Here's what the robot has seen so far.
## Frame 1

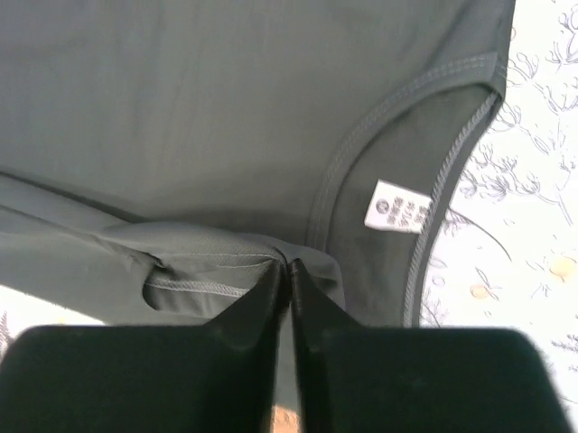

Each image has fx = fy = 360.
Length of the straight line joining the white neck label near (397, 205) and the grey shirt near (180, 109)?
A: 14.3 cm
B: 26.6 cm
A: 14.3 cm
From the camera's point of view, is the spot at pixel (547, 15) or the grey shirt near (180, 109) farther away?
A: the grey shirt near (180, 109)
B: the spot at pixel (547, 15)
A: the grey shirt near (180, 109)
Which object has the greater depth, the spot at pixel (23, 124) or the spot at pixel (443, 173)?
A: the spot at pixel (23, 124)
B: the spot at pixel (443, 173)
A: the spot at pixel (23, 124)
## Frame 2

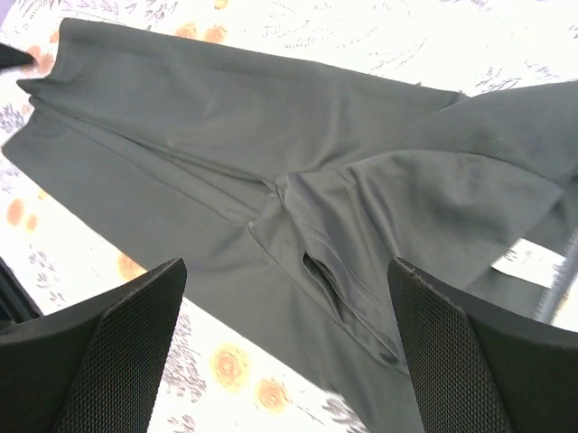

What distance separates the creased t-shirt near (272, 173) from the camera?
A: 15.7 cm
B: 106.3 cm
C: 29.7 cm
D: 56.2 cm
C: 29.7 cm
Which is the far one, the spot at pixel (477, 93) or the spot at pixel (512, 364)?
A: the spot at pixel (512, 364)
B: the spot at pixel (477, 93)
B: the spot at pixel (477, 93)
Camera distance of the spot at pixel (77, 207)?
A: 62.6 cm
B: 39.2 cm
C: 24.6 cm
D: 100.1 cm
B: 39.2 cm
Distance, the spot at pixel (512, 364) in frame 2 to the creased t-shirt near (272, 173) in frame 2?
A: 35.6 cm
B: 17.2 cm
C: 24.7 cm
C: 24.7 cm
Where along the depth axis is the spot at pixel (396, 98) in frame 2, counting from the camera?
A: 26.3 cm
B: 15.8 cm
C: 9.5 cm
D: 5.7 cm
A: 26.3 cm
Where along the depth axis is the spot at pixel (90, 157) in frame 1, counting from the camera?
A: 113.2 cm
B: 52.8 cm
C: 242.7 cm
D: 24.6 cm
D: 24.6 cm
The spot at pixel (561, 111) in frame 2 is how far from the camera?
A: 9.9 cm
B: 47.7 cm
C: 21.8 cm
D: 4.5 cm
C: 21.8 cm
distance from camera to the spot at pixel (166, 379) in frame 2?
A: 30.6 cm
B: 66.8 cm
A: 30.6 cm
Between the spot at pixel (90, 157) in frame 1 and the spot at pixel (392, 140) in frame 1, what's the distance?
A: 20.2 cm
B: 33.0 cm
A: 20.2 cm
